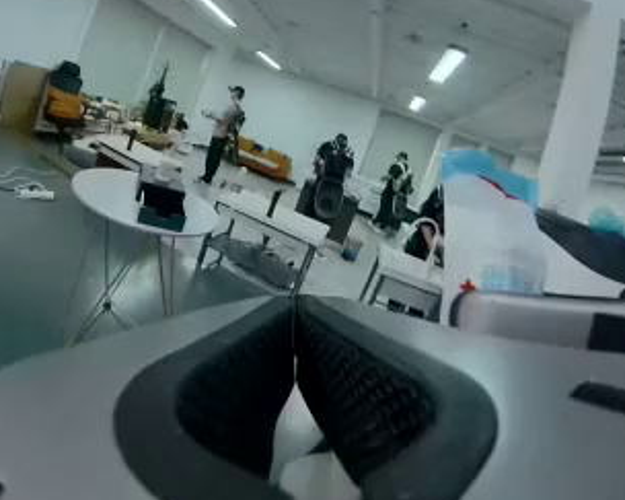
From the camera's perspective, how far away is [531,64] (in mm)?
2674

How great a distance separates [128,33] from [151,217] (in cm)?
510.8

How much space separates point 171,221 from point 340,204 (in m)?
2.827

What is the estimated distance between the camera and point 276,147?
211.71 inches

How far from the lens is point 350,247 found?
4.212 meters

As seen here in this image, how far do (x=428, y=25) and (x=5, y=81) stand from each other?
16.812ft

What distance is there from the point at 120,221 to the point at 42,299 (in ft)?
3.094

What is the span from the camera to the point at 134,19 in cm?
363.7

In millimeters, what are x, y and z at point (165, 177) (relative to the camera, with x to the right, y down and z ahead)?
(-506, -226, 987)

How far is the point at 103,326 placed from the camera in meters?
1.328

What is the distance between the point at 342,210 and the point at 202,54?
3683mm

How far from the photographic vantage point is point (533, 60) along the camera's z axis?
2568 mm

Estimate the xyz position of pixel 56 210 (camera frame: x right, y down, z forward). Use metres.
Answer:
(-1.843, -0.161, 1.878)

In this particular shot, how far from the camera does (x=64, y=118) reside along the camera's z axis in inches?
127.31

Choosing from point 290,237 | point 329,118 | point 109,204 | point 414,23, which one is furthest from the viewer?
point 329,118

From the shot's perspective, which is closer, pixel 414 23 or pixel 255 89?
pixel 414 23

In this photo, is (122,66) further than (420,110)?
No

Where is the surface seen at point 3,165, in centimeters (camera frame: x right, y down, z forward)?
(-270.7, -51.5, 196.2)

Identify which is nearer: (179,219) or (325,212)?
(179,219)

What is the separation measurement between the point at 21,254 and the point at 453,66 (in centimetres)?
404.1

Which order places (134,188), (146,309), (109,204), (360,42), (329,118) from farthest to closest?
1. (329,118)
2. (360,42)
3. (146,309)
4. (134,188)
5. (109,204)

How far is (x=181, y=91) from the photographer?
464.2 cm

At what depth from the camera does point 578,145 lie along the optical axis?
143.0cm
